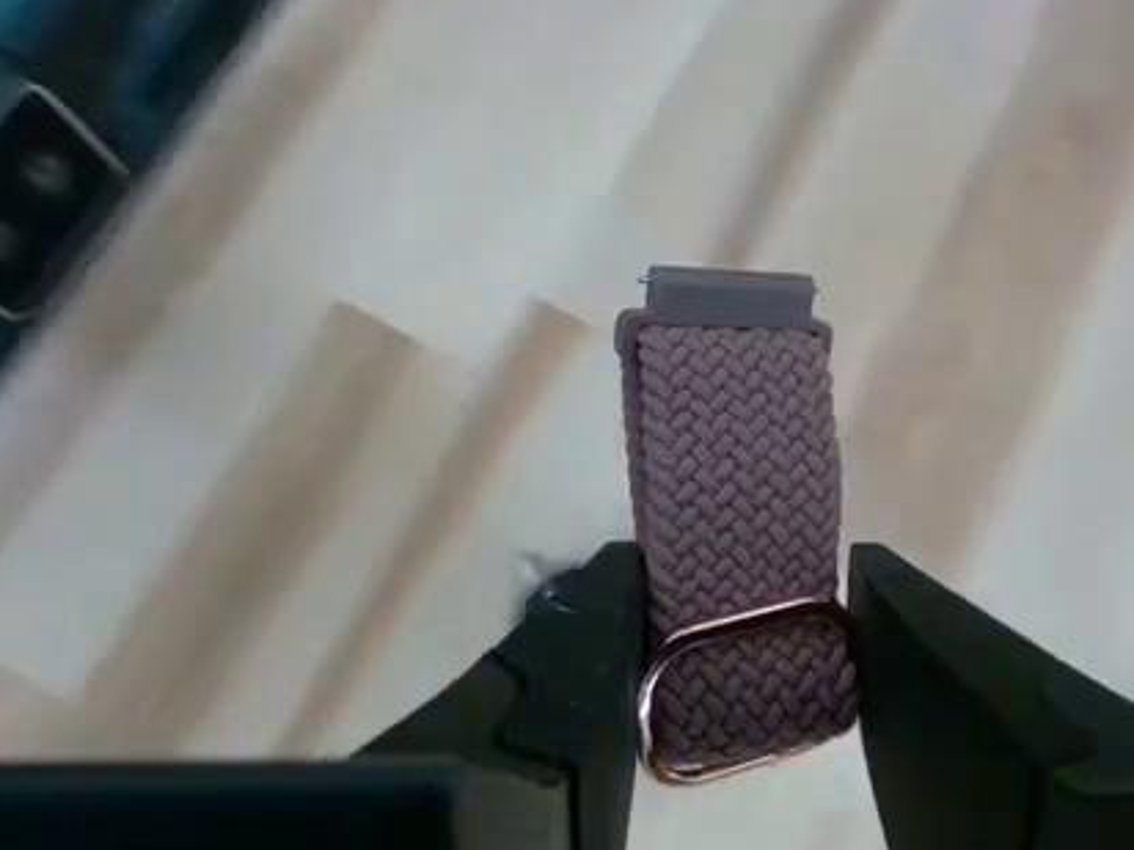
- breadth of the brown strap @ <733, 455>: 2.2 cm
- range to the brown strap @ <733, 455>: 9.6 cm
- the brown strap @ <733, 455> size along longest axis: 5.2 cm
